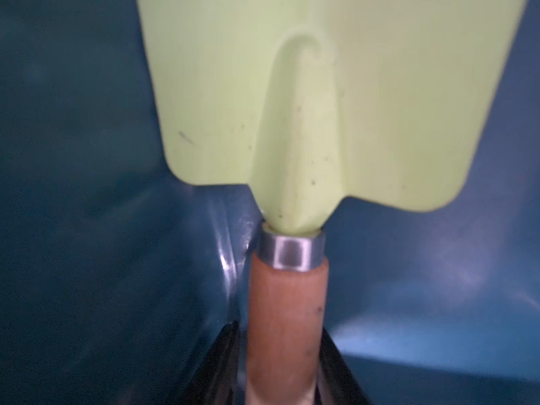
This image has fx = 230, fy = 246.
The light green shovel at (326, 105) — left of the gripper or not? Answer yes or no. No.
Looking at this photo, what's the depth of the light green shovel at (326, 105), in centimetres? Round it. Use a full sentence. The depth of the light green shovel at (326, 105) is 5 cm.
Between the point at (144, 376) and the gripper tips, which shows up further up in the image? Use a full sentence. In the image, the gripper tips appear further up.
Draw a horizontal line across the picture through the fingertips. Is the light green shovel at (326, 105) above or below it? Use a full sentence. In the picture, the light green shovel at (326, 105) is above the fingertips.
